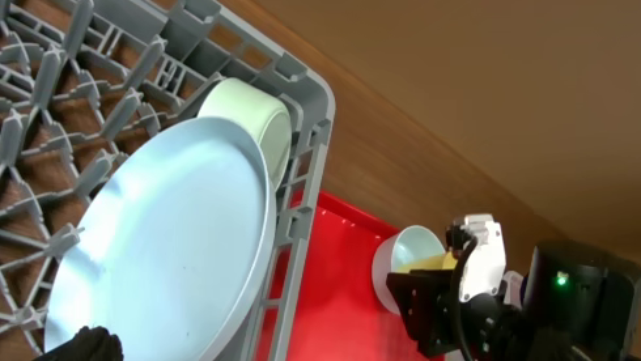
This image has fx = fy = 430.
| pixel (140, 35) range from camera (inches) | 15.7 |
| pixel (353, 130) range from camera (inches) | 22.9 |
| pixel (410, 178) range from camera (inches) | 24.9 |
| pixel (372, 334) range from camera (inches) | 19.8 |
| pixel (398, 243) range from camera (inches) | 20.6 |
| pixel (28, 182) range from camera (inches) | 12.7 |
